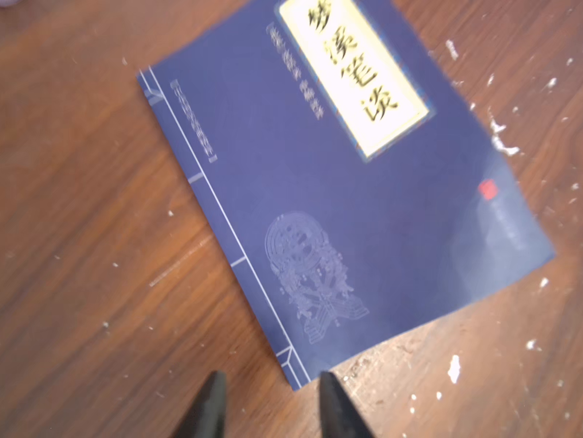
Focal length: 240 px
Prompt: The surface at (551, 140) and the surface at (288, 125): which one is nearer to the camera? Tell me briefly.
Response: The surface at (288, 125) is the nearer one.

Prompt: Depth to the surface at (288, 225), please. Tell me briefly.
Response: Estimated at 13.6 cm.

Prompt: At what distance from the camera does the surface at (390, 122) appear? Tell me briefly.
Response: 13.6 cm.

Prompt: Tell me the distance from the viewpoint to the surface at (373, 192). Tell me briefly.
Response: It's about 13.4 cm away.

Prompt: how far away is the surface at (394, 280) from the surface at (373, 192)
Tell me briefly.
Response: It's about 4.4 cm.

